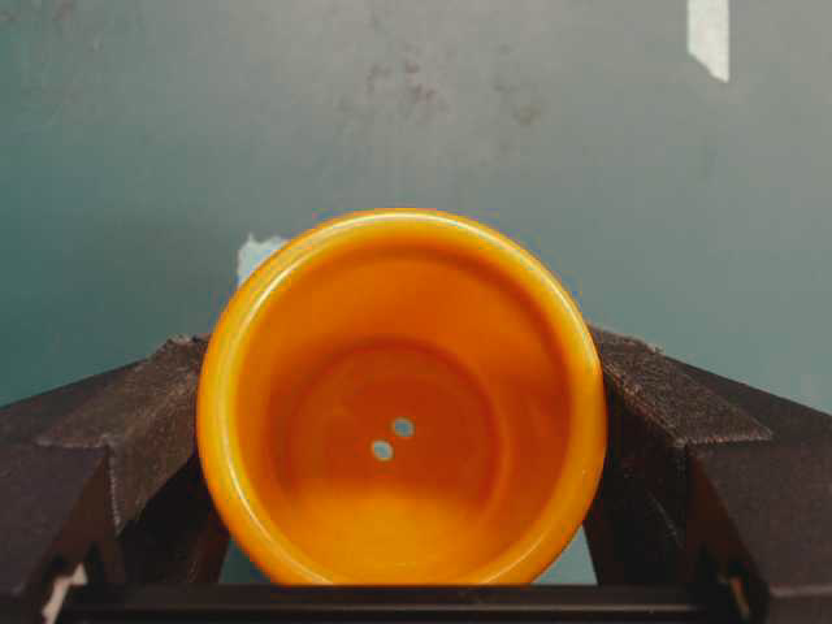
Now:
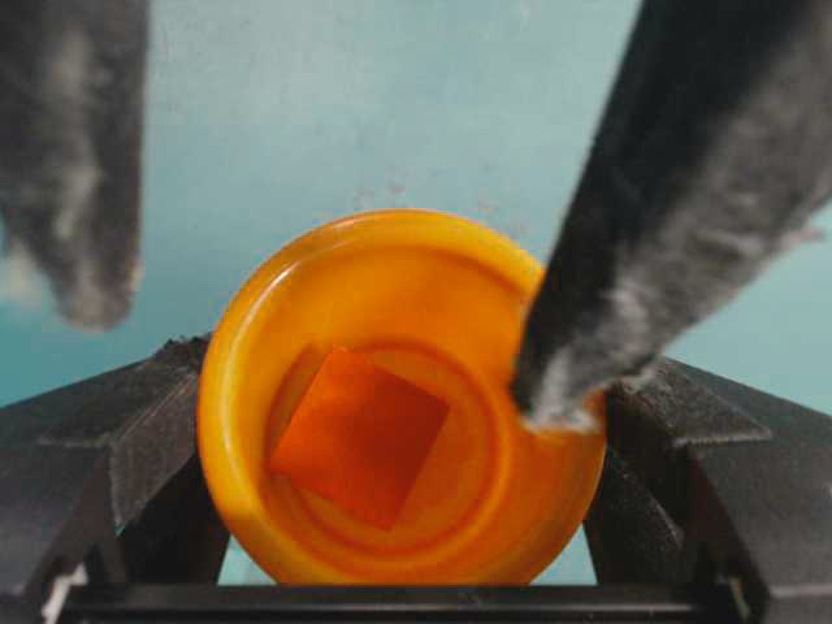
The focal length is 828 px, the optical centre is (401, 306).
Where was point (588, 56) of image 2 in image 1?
out of view
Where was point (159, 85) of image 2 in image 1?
out of view
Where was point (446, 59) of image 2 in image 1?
out of view
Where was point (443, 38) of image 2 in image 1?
out of view
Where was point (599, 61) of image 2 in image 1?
out of view
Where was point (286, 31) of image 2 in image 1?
out of view
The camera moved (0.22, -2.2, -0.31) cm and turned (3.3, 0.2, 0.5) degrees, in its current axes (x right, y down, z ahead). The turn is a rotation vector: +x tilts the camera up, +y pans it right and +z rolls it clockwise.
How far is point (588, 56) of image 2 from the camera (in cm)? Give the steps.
In image 1: out of view, so can't triangulate
Estimated depth ≈ 24.9 cm
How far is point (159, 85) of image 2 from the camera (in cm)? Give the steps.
In image 1: out of view, so can't triangulate
Estimated depth ≈ 23.7 cm
